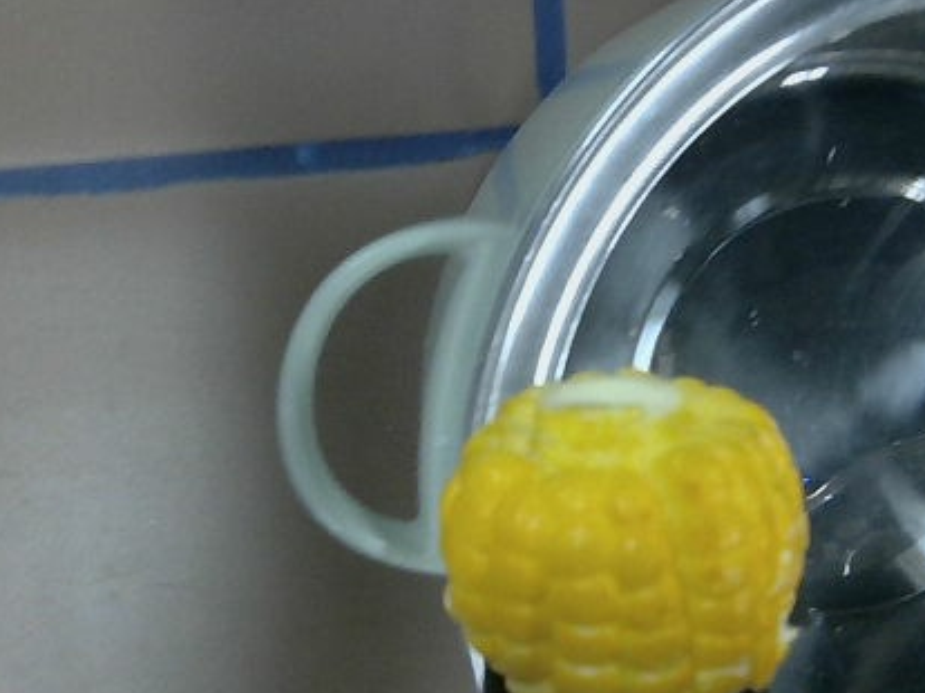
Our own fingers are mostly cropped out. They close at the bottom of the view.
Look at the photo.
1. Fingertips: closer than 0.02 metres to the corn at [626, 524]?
No.
